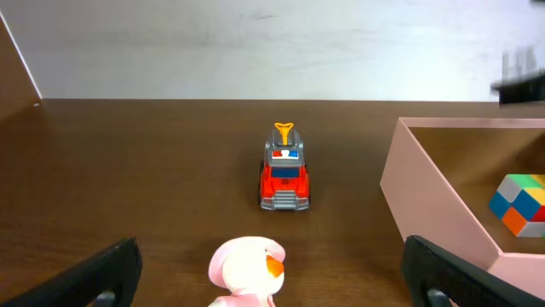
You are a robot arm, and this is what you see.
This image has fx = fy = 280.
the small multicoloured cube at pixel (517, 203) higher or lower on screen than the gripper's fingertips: higher
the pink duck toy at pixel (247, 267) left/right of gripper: left
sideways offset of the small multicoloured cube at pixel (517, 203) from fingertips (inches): right 10.6
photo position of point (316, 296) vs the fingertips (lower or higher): lower
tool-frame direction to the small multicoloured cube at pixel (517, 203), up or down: down
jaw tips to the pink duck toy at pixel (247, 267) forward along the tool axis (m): 0.094
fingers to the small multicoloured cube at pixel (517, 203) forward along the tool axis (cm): 17.8
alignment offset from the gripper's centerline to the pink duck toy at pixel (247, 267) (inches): left 0.8 and down 4.5
